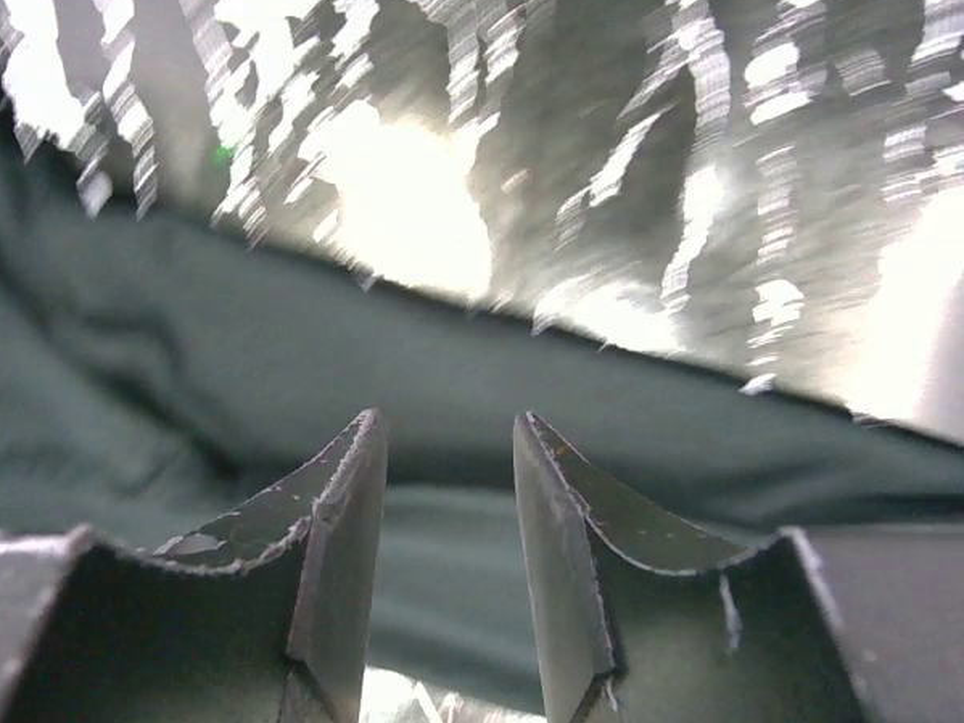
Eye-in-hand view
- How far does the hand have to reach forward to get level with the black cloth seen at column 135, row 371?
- 9.2 cm along the approach axis.
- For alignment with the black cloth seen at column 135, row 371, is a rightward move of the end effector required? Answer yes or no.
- No
